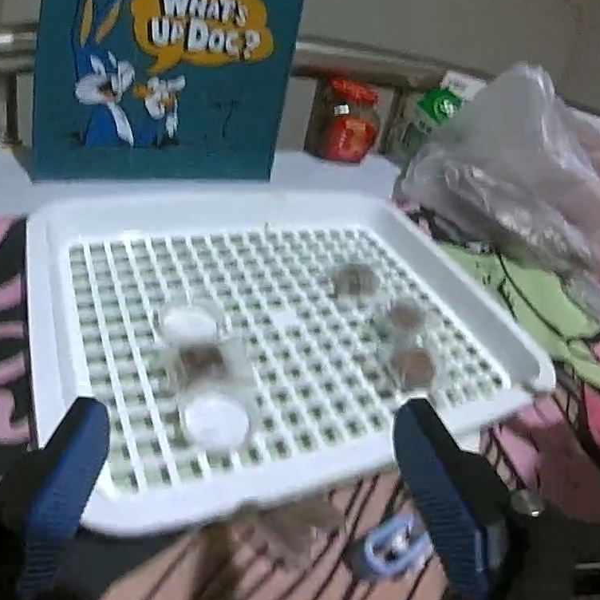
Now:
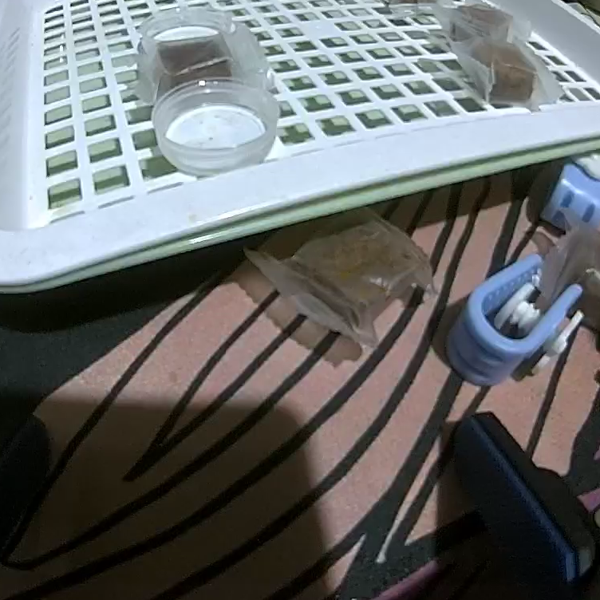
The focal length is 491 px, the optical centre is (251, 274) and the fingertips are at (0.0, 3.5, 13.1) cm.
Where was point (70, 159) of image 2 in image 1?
[115, 421]
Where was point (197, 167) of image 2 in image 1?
[205, 448]
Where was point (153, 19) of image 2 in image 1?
[164, 297]
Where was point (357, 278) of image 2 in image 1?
[300, 526]
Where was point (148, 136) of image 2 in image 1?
[170, 415]
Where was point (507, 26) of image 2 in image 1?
[420, 326]
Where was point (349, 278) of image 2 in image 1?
[296, 525]
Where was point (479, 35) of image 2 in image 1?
[397, 343]
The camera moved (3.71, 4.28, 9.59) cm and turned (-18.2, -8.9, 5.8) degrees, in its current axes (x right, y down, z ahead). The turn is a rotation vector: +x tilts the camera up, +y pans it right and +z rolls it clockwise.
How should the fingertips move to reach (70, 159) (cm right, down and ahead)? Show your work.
Same point in image 1: (115, 421)
Lens distortion: noticeable, but triangulation still works here
With the camera's turn undone = (115, 421) rotated by (18.2, 8.9, -5.8) degrees = (206, 267)
Parallax in x = 206 - 70 = 136 px
Pixels from centre = 206 - 251 = -45 px
Depth = (focal length * move right - pixels from centre * move ahead) / parallax = (491 * 3.71 - (-45) * 9.59) / 136 = (1821.61 - (-431.55)) / 136 = 2253.16 / 136 = 16.6 cm
Right of the camera ~ -6.5 cm
Down from the camera ~ -4.1 cm
From the fingertips = (right, down, depth) - fingertips = (-6.5, -4.1, 16.6) - (0.0, 3.5, 13.1) = (-6.5, -7.6, 3.5) cm
If I closed now, would that point be between the fingertips? no
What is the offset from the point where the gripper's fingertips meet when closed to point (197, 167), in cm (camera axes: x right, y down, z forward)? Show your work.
Same point in image 1: (205, 448)
Lens distortion: too large to triangulate
Depth by eye ~ 15.2 cm
Right of the camera = (x - centre x) * depth / focal length = (197 - 251) * 15.2 / 491 = -1.7 cm
Down from the camera = (y - centre y) * depth / focal length = (167 - 274) * 15.2 / 491 = -3.3 cm
From the fingertips = (right, down, depth) - fingertips = (-1.7, -3.3, 15.2) - (0.0, 3.5, 13.1) = (-1.7, -6.8, 2.1) cm
If I closed now, would that point be between the fingertips? no
